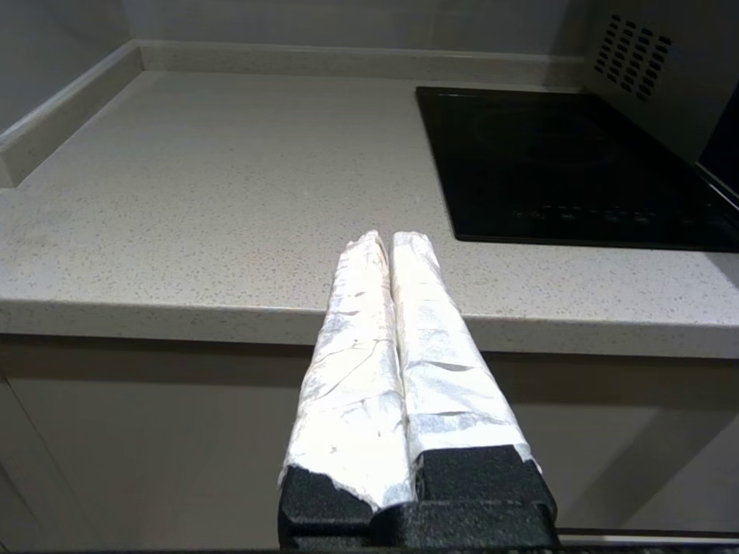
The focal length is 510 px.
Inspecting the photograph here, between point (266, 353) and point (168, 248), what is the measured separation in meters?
0.129

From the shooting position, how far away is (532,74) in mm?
873

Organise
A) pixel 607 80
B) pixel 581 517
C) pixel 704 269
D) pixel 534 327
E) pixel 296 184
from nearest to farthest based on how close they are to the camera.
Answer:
pixel 534 327
pixel 704 269
pixel 296 184
pixel 581 517
pixel 607 80

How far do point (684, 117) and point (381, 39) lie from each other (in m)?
0.474

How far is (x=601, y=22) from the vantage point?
0.791 metres

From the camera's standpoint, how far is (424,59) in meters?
0.855

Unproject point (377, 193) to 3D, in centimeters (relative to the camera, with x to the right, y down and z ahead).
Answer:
(0.8, -8.9, 54.4)

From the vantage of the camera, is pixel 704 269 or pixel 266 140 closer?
pixel 704 269

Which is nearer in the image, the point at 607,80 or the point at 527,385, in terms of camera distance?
the point at 527,385

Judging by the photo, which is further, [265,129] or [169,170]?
[265,129]

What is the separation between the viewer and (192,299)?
0.389 metres

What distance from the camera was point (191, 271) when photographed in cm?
41.7

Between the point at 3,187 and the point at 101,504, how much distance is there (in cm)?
40.6

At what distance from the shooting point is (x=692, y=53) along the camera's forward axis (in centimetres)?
59.5

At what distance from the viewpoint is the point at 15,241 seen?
1.419ft

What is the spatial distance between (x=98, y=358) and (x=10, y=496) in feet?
1.104

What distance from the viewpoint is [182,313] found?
0.388m

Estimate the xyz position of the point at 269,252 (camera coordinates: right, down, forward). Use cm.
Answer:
(-9.0, -2.2, 44.7)

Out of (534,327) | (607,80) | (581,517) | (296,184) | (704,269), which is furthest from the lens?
(607,80)

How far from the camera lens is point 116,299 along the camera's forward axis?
1.256 feet

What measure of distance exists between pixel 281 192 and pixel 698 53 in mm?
489

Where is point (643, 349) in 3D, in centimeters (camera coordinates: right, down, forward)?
(22.6, 6.0, 43.0)

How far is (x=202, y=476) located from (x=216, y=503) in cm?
6.7
